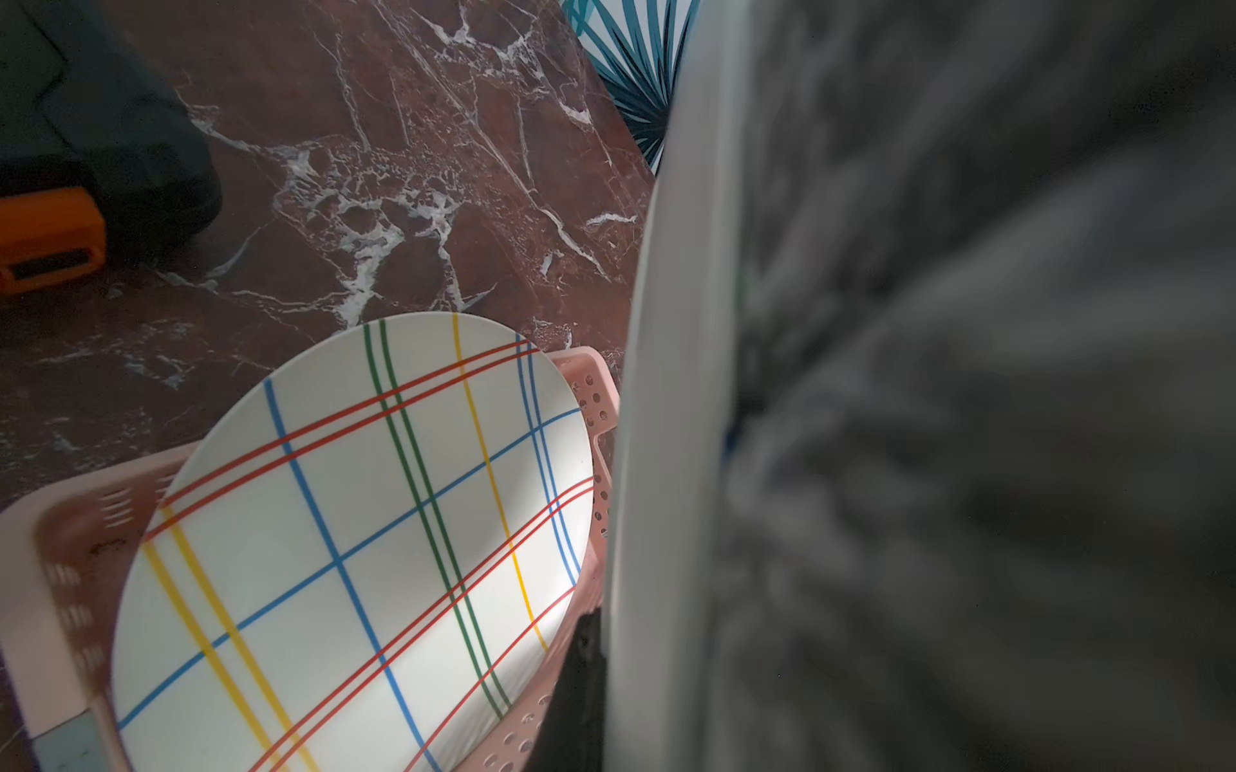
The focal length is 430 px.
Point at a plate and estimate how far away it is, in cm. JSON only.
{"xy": [354, 574], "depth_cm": 21.2}
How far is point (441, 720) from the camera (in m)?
0.258
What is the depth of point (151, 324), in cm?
22.7
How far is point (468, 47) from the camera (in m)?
0.480
